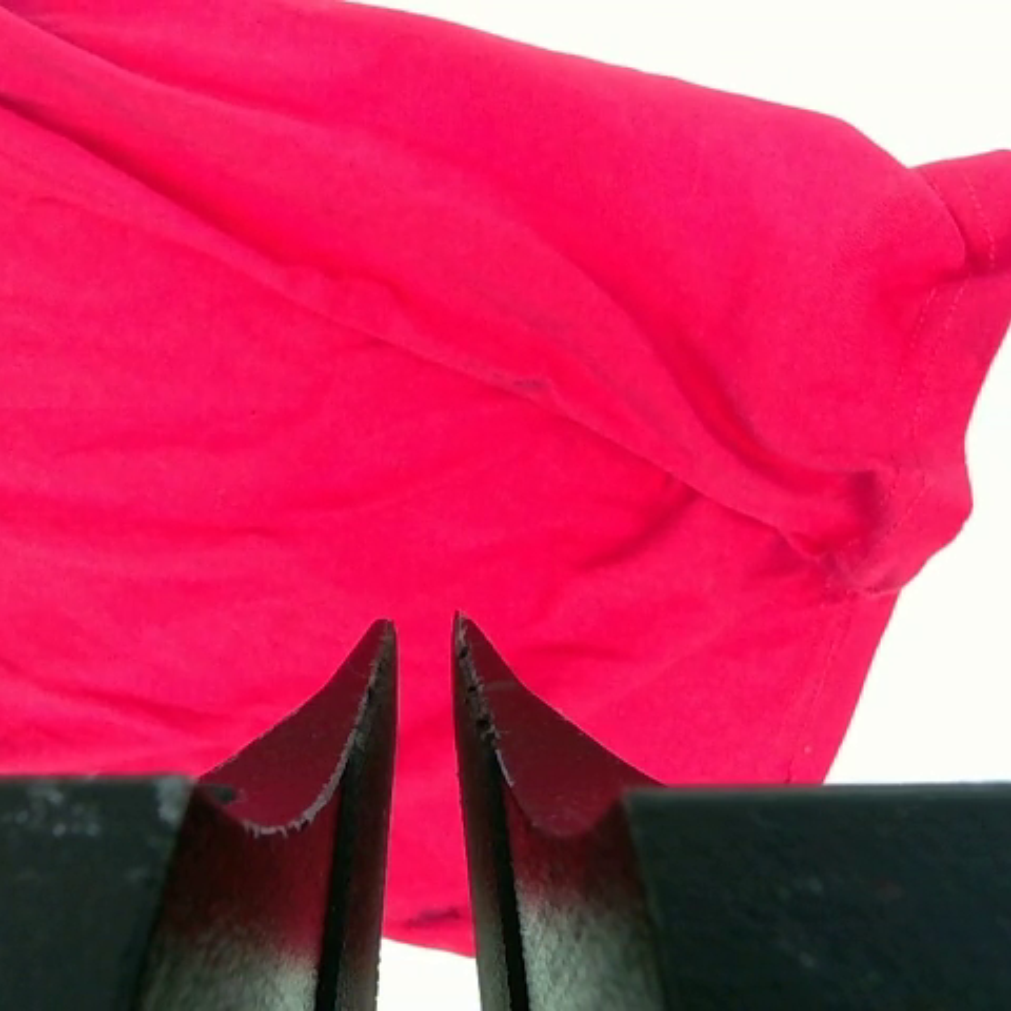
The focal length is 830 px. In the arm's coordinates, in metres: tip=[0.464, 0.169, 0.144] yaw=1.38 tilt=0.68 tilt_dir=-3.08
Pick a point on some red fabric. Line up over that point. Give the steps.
Red fabric: pixel (209, 335)
Spot straight below the gripper: (507, 490)
Gap right in the picture ≈ -0.100 m
Gap up in the picture ≈ 0.049 m
Picture right, in the arm's axes = (cos(yaw), sin(yaw)) = (cos(1.38), sin(1.38)) = (0.190, 0.982)
Picture up, in the arm's axes = (-sin(yaw), cos(yaw)) = (-0.982, 0.190)
Move = gap right × picture right + gap up × picture up = -0.100 × (0.190, 0.982) + 0.049 × (-0.982, 0.190) = (-0.067, -0.089) m
New position = tip + move = (0.464, 0.169) + (-0.067, -0.089) = (0.397, 0.080) m
Distance to move = √((-0.067)² + (-0.089)²) = 0.111 m
Already lined up (within 0.02 m)? 0.111 ≥ 0.02, so no
